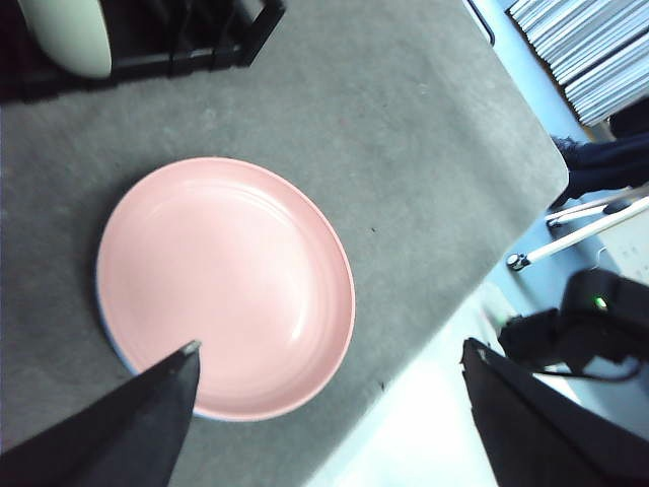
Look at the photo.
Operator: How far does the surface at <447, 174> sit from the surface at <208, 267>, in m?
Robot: about 0.371 metres
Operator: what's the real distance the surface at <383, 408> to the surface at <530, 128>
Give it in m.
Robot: about 0.609 metres
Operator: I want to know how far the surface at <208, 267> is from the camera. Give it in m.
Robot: about 0.362 metres
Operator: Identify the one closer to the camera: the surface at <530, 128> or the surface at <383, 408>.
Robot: the surface at <383, 408>
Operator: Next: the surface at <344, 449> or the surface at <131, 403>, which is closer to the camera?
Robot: the surface at <131, 403>
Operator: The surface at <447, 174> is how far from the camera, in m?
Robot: about 0.611 metres
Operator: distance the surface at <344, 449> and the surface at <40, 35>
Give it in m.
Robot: about 0.362 metres
